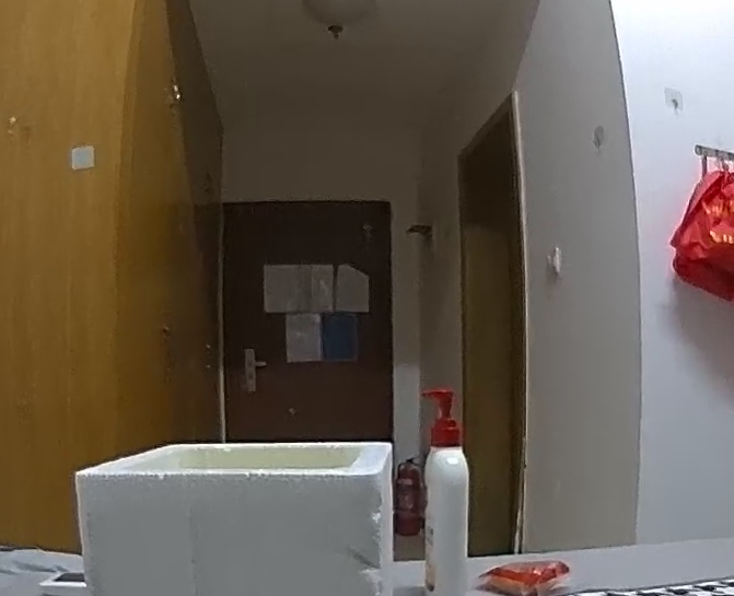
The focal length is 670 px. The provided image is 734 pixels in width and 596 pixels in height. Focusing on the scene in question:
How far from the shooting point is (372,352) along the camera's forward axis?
416.6 cm

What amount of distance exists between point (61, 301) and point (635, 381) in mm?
1427

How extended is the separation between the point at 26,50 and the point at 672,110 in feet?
5.614

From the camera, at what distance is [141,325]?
6.046 ft

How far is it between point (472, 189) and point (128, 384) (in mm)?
2038

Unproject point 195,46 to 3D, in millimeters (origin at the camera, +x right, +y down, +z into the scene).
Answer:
(-744, -1180, 2854)

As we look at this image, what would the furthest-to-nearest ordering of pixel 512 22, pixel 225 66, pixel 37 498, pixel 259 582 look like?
pixel 225 66 > pixel 512 22 > pixel 37 498 > pixel 259 582

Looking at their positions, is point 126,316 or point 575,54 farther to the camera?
point 575,54

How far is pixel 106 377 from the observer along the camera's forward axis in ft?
4.983

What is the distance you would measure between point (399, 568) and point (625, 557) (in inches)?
10.77

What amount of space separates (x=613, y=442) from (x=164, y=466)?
1.505 meters

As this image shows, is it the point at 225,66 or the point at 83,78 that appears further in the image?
the point at 225,66

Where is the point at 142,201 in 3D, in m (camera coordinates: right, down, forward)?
(-0.638, -0.305, 1.884)

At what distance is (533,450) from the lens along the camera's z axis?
89.60 inches

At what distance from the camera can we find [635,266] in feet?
5.344

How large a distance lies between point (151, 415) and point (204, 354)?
1.323 m

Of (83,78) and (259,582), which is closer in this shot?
(259,582)

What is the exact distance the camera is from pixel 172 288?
92.96 inches

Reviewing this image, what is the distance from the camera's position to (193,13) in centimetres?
277.0

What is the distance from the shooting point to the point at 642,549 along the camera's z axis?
0.733 metres

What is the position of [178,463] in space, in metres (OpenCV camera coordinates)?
(-0.145, 0.122, 0.490)

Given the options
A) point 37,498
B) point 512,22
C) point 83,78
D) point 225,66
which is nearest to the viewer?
point 37,498

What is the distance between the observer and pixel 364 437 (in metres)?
4.091
